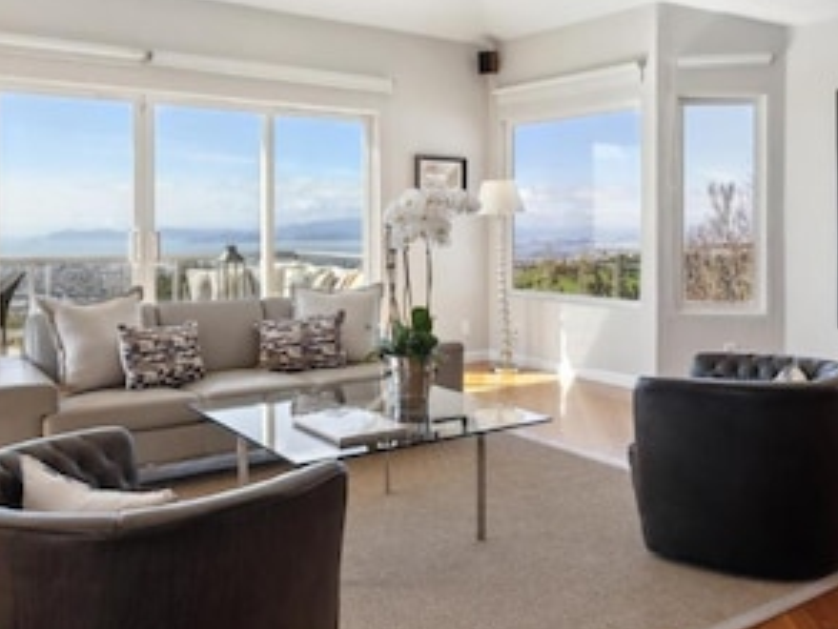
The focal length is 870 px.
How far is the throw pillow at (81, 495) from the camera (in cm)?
174.9
